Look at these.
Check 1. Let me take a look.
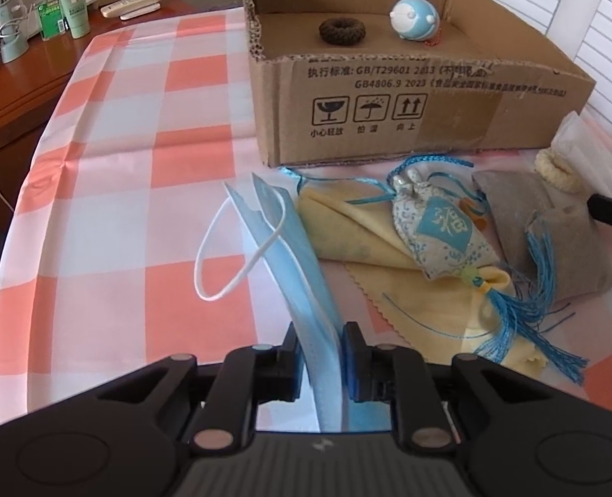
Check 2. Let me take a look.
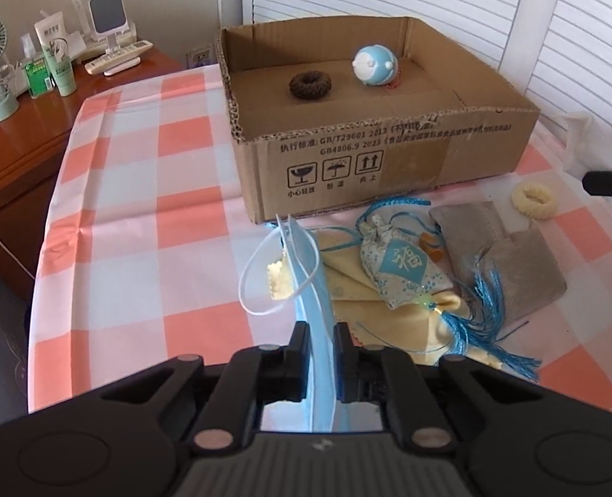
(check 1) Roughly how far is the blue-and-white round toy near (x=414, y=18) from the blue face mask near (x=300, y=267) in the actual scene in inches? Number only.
11.3
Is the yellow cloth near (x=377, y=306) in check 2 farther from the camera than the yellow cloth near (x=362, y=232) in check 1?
yep
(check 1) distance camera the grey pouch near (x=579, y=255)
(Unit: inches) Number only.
7.1
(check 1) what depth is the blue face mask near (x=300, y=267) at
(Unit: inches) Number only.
5.9
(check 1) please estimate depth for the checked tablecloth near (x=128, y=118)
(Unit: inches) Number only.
10.0
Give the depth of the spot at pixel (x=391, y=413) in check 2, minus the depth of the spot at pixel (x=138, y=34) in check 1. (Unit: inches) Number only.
-10.8
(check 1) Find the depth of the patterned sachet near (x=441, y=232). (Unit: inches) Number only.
6.9
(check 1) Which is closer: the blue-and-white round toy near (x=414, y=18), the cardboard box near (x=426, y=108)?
cardboard box
